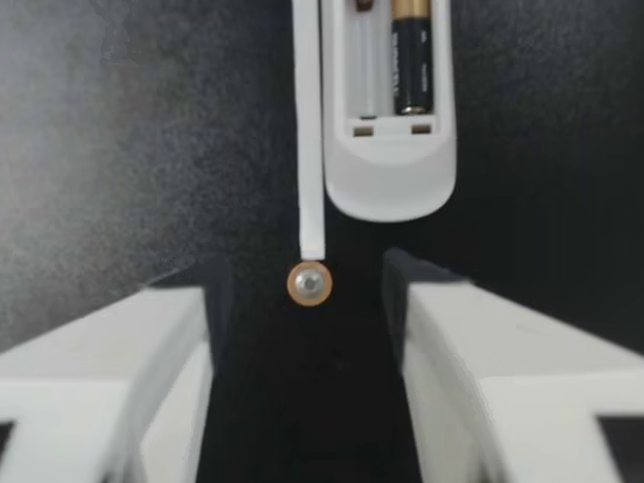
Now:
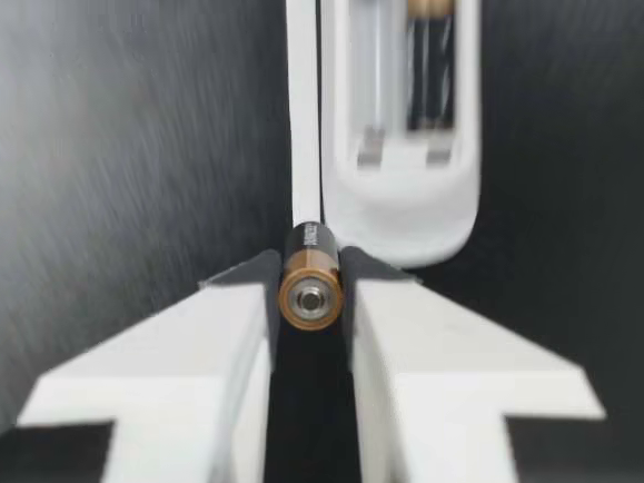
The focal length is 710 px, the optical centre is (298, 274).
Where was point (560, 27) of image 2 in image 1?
[516, 32]
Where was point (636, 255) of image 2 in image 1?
[590, 216]
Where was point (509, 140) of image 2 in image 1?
[480, 123]
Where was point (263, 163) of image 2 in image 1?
[278, 144]
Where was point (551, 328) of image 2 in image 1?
[522, 280]
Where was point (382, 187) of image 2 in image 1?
[375, 155]
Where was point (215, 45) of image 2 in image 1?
[239, 50]
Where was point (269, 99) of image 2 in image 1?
[283, 93]
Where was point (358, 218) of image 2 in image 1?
[357, 184]
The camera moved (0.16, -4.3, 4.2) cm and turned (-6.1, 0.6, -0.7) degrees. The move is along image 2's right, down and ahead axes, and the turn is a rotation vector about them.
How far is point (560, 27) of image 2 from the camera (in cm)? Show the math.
In image 1: (516, 32)
Lens distortion: small
Without the rotation = (516, 32) rotated by (6.1, -0.6, 0.7) degrees = (521, -52)
Shift in y = -52 - 27 = -79 px
Pixels from centre = -52 - 274 = -326 px
Depth = (focal length * move down - pixels from centre * move ahead) / shift = (710 * (-4.3) - (-326) * 4.2) / (-79) = (-3053 - (-1369.2)) / (-79) = -1683.8 / (-79) = 21.3 cm
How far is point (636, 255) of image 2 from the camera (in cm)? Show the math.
In image 1: (590, 216)
Lens distortion: small
Without the rotation = (590, 216) rotated by (6.1, -0.6, 0.7) degrees = (587, 143)
Shift in y = 143 - 255 = -112 px
Pixels from centre = 143 - 274 = -131 px
Depth = (focal length * move down - pixels from centre * move ahead) / shift = (710 * (-4.3) - (-131) * 4.2) / (-112) = (-3053 - (-550.2)) / (-112) = -2502.8 / (-112) = 22.3 cm
